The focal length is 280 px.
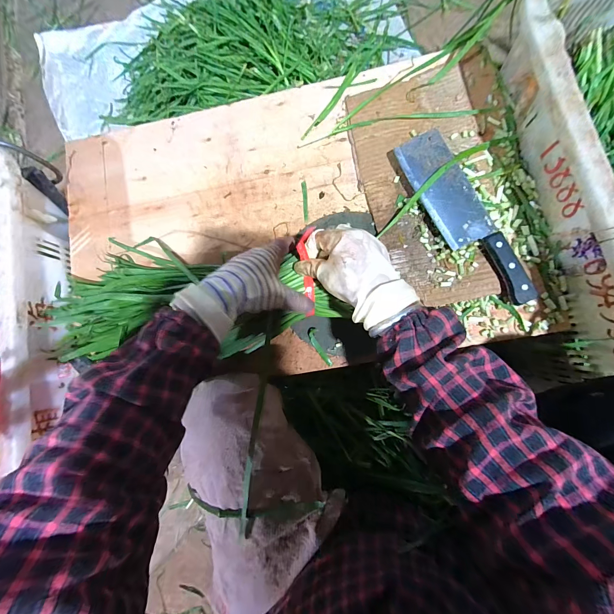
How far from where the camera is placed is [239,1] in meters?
0.595

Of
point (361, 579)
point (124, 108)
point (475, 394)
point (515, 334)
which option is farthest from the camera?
point (124, 108)

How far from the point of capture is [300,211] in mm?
440

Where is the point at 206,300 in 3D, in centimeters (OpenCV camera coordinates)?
(-9.4, -0.6, 26.6)

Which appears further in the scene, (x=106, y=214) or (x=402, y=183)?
(x=106, y=214)

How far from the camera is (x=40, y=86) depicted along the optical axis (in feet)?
2.519

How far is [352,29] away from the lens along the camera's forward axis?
0.714 meters

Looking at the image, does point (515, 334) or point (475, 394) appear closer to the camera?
point (475, 394)

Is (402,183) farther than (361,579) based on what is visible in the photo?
Yes

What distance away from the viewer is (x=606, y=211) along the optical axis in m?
0.298

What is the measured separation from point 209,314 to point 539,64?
18.49 inches

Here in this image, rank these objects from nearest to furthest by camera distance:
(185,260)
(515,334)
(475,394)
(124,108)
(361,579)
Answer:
(475,394) < (361,579) < (515,334) < (185,260) < (124,108)

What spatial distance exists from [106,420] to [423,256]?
399 millimetres

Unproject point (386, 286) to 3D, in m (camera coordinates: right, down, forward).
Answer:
(0.079, -0.021, 0.284)

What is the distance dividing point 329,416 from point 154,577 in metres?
0.567

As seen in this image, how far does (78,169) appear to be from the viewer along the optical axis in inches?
19.05

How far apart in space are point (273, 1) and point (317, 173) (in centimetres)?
47.8

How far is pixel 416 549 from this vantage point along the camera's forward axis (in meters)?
0.297

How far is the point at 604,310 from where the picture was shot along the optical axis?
0.342 metres

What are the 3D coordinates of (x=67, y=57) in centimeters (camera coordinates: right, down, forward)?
(-65.6, -68.3, 77.6)

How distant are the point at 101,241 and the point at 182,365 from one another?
1.140 ft

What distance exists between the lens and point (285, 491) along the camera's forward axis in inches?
13.61

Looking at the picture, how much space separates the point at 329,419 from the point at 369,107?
0.497 meters
